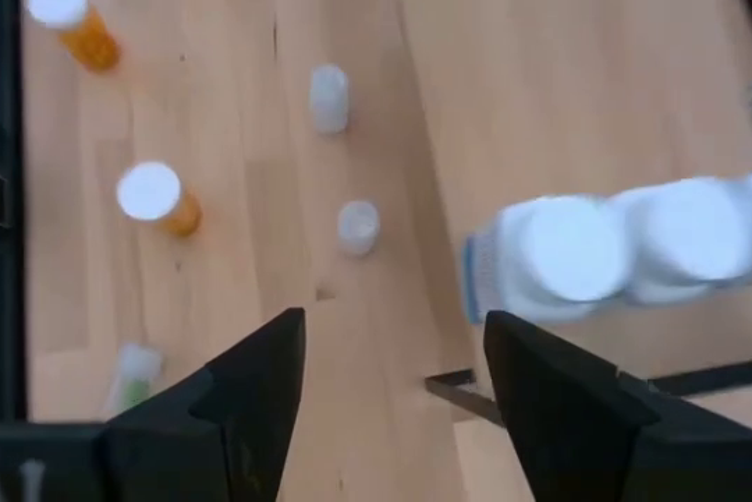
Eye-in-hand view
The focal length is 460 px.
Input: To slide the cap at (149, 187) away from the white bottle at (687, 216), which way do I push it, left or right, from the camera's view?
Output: left
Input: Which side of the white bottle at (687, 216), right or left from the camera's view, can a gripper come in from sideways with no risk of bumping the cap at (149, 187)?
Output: right
